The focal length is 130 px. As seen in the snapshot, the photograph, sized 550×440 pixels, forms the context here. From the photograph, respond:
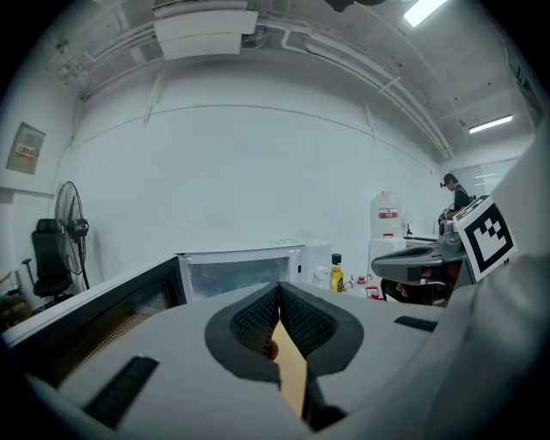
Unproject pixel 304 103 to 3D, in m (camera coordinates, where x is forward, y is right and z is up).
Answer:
(1.093, 0.303, 1.226)

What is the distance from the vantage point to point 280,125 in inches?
40.18

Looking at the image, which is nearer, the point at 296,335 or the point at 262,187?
the point at 296,335

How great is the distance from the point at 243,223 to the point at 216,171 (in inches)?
17.45

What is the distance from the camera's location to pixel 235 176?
92.4 centimetres

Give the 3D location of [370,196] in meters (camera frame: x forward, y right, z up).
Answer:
(1.247, 1.054, 0.250)

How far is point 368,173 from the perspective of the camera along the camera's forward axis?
1250mm

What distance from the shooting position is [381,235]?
112.2 centimetres

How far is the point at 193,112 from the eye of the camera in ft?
2.758

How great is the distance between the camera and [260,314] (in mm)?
78

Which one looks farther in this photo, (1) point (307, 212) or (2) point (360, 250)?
(2) point (360, 250)

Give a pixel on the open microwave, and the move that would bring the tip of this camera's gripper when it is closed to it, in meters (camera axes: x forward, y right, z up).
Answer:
[245,269], offset (0.464, -0.151, -0.183)

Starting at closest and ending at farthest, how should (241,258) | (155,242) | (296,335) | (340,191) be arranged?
(296,335) < (241,258) < (155,242) < (340,191)

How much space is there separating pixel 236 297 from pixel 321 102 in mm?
1839

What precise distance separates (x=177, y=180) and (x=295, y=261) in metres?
1.011

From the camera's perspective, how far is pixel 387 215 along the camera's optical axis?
106.5 cm

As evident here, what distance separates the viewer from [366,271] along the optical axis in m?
1.221

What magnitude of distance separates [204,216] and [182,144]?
622 mm
